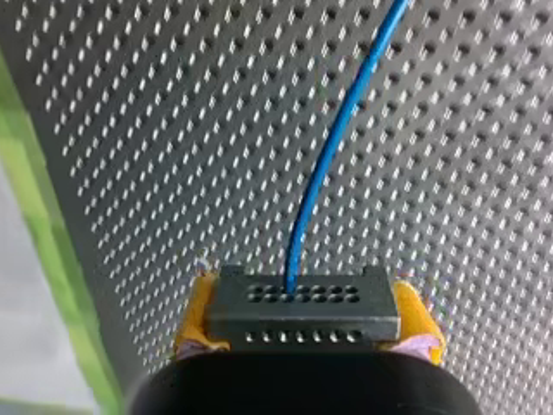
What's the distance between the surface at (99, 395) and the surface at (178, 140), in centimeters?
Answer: about 42.4 centimeters
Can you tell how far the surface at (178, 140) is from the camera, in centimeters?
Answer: about 39.5 centimeters
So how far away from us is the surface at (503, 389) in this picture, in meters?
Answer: about 0.503 meters
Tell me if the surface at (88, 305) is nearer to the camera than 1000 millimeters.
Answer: yep
